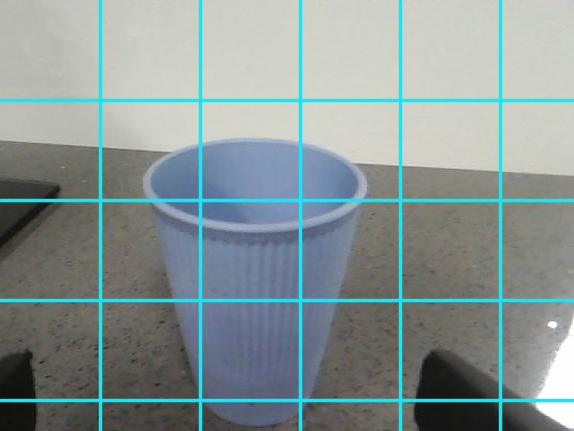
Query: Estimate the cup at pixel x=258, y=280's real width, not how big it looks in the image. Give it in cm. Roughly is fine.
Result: Roughly 7cm.
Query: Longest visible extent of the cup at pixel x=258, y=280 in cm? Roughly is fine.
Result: Looks like 11cm.
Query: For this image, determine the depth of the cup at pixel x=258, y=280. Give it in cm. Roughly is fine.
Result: Its depth is about 17cm.
